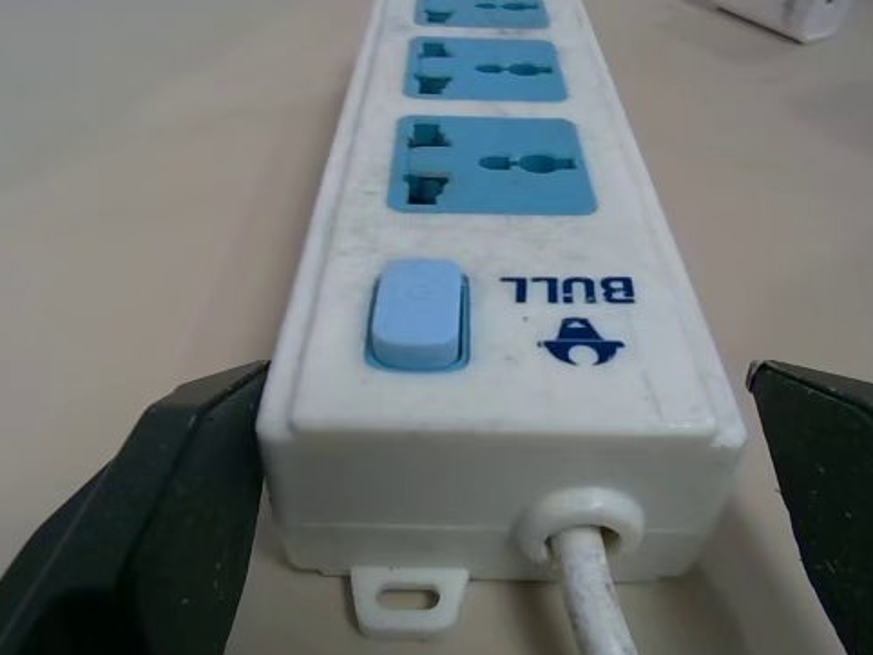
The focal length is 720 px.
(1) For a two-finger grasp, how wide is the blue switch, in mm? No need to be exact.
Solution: About 11 mm, judging by the image.
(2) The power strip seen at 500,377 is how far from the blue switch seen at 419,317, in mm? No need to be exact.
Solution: Estimated: 12 mm.
